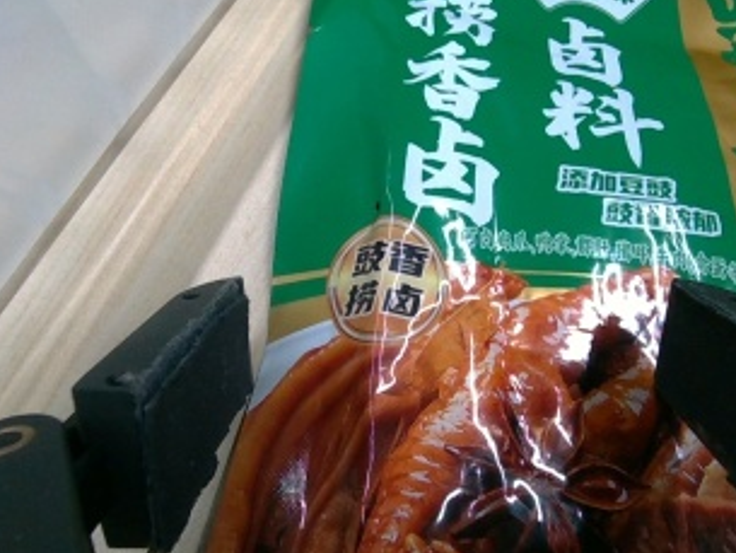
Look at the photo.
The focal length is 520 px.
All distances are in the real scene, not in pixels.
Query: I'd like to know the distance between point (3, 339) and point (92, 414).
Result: 5.6cm
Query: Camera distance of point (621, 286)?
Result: 9.6cm
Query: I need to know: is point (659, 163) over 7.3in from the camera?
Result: no
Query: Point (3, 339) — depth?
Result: 10.6cm
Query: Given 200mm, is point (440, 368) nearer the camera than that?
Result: yes
